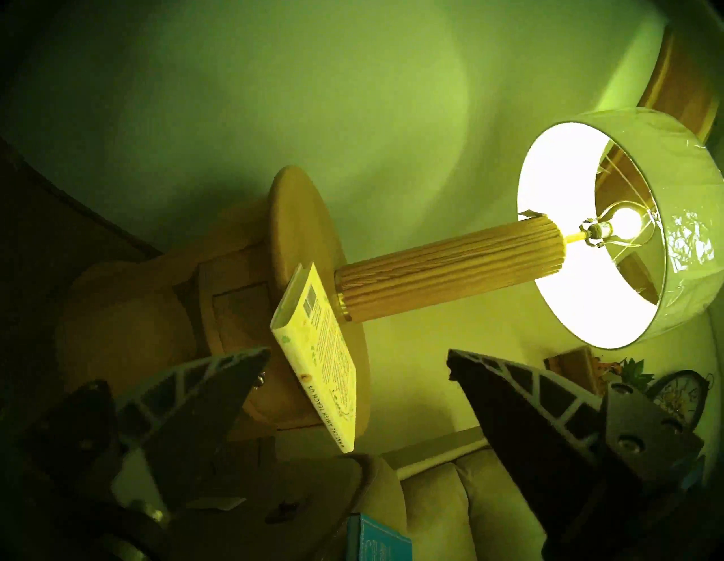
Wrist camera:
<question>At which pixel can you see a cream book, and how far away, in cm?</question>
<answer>x=325, y=352, 29.1 centimetres</answer>
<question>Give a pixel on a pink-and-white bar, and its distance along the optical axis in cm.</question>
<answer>There isn't a pink-and-white bar in this view.</answer>
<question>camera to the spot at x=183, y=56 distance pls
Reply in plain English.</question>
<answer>The distance between the lens and the spot at x=183, y=56 is 38.3 centimetres.</answer>
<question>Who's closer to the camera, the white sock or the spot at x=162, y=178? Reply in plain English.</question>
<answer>I don't see the white sock anywhere in the frame.</answer>
